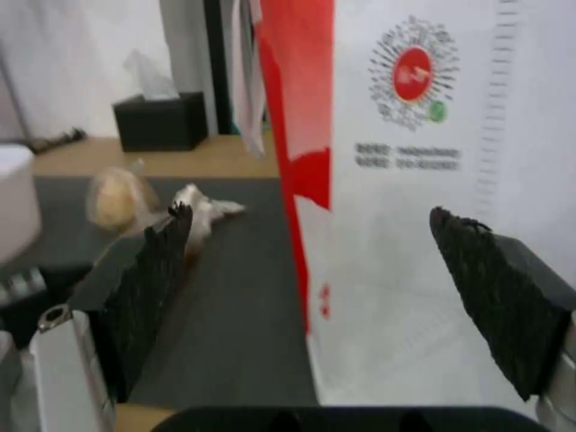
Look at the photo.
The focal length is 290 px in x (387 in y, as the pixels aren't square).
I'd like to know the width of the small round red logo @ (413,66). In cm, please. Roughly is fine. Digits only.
2
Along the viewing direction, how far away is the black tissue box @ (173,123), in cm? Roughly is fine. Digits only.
74
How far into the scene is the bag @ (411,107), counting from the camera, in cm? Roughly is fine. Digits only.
16
